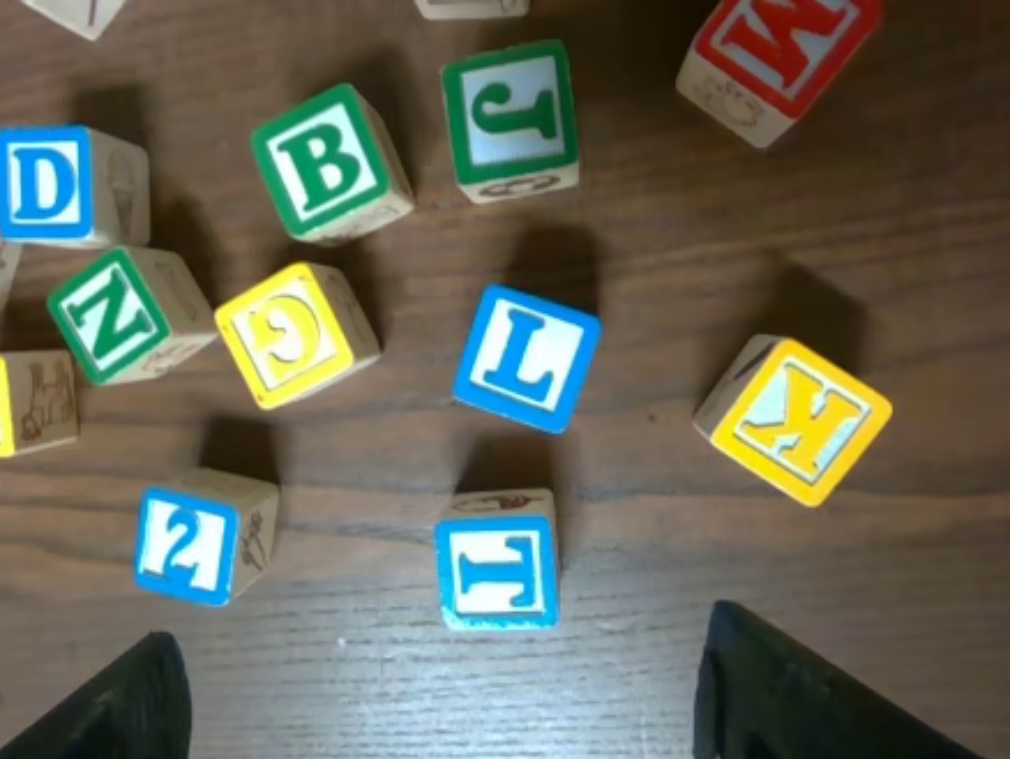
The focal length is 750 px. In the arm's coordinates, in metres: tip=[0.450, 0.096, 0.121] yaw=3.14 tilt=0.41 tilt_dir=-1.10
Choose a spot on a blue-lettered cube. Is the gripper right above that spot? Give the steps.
Blue-lettered cube: at (531, 342)
Going straight down, the gripper lands at: (501, 524)
Offset right in the image ≈ 0.007 m
Offset up in the image ≈ 0.047 m
Image right, in the arm's axes = (cos(yaw), sin(yaw)) = (cos(3.14), sin(3.14)) = (-1.000, 0.002)
Image up, in the arm's axes = (-sin(yaw), cos(yaw)) = (-0.002, -1.000)
Move = offset right × image right + offset up × image up = 0.007 × (-1.000, 0.002) + 0.047 × (-0.002, -1.000) = (-0.007, -0.047) m
Goal = tip + move = (0.450, 0.096) + (-0.007, -0.047) = (0.443, 0.049) m
Length of the move = √((-0.007)² + (-0.047)²) = 0.048 m
Lined up (within 0.02 m)? 0.048 ≥ 0.02, so no
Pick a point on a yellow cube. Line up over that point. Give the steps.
Yellow cube: at (296, 326)
Going straight down, the gripper lands at: (501, 524)
Offset right in the image ≈ -0.054 m
Offset up in the image ≈ 0.051 m
Image right, in the arm's axes = (cos(yaw), sin(yaw)) = (cos(3.14), sin(3.14)) = (-1.000, 0.002)
Image up, in the arm's axes = (-sin(yaw), cos(yaw)) = (-0.002, -1.000)
Move = offset right × image right + offset up × image up = -0.054 × (-1.000, 0.002) + 0.051 × (-0.002, -1.000) = (0.054, -0.051) m
Goal = tip + move = (0.450, 0.096) + (0.054, -0.051) = (0.504, 0.045) m
Length of the move = √(0.054² + (-0.051)²) = 0.074 m
Lined up to begin with (within 0.02 m)? 0.074 ≥ 0.02, so no
